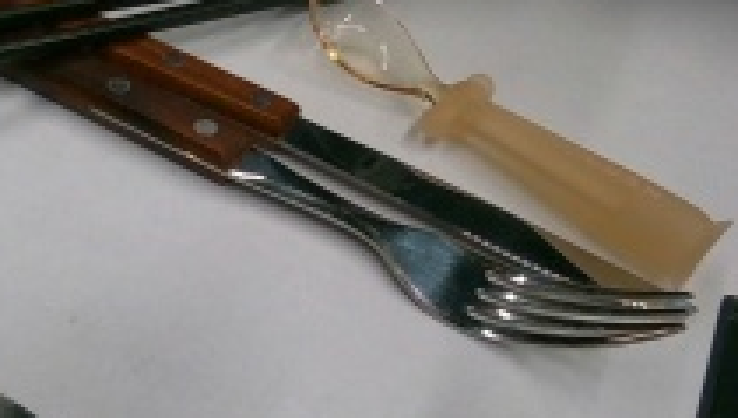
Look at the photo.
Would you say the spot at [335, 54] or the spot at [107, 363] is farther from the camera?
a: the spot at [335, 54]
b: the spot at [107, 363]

a

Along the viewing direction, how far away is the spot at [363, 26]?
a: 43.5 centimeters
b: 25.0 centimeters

b

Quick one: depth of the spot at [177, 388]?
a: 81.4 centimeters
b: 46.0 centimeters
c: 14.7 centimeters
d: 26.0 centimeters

c

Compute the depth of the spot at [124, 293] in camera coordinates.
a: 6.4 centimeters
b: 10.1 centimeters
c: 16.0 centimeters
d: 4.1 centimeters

c

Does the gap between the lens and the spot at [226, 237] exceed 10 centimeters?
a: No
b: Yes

b

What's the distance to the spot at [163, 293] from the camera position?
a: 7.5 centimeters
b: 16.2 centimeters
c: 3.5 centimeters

b

